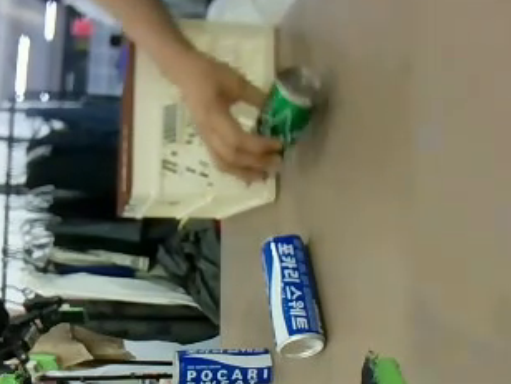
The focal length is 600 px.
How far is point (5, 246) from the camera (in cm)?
237.5
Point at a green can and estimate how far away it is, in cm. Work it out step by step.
Pixel: (296, 93)
Edges: (275, 137), (306, 70)
Size in pixels = sqrt((306 - 275)^2 + (137 - 70)^2) = 74 px
Real size ≈ 8.2 cm
Depth = focal length * real size / size in pixels = 600 * 8.2 / 74 = 66.5 cm
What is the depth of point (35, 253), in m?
2.111
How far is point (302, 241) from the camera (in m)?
0.705
